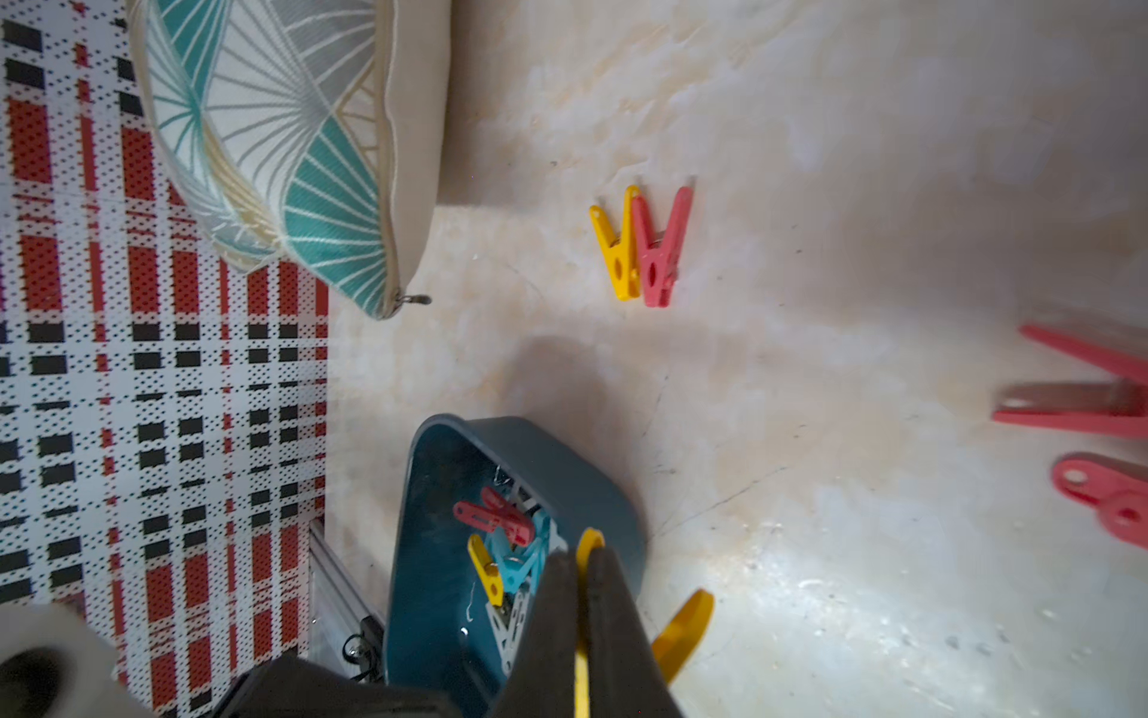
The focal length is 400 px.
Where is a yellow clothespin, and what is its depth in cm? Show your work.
Location: (484, 564)
Edge pixels: (472, 534), (501, 605)
Span in the image = sqrt((501 - 472)^2 + (605 - 534)^2) = 77 px
Real span ≈ 5.3 cm
Distance = focal length * real span / span in the image = 400 * 5.3 / 77 = 27.5 cm
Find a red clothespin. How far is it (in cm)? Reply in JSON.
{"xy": [500, 514], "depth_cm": 26.6}
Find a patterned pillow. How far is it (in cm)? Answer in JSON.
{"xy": [296, 98], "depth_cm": 20.0}
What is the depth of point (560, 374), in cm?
26.4
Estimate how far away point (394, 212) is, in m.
0.224
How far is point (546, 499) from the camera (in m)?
0.182
